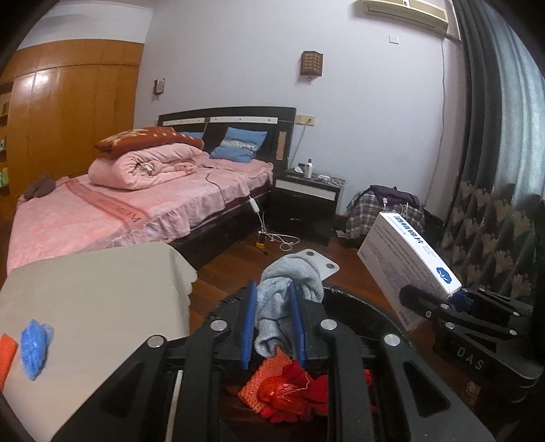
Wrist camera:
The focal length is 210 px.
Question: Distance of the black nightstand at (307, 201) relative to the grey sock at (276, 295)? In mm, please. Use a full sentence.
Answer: distance from the grey sock at (276, 295) to the black nightstand at (307, 201) is roughly 1399 millimetres

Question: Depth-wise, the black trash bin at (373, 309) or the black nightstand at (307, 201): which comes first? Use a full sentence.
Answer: Between the black trash bin at (373, 309) and the black nightstand at (307, 201), the one that comes first in depth is the black trash bin.

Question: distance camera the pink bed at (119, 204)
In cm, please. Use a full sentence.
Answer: The camera sees the pink bed at (119, 204) at a depth of 80.1 centimetres.

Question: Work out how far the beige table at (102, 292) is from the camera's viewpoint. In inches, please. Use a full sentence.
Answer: Relative to the camera, the beige table at (102, 292) sits at a depth of 11.4 inches.

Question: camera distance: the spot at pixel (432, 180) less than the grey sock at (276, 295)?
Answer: no

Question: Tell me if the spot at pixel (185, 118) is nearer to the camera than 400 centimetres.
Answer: yes

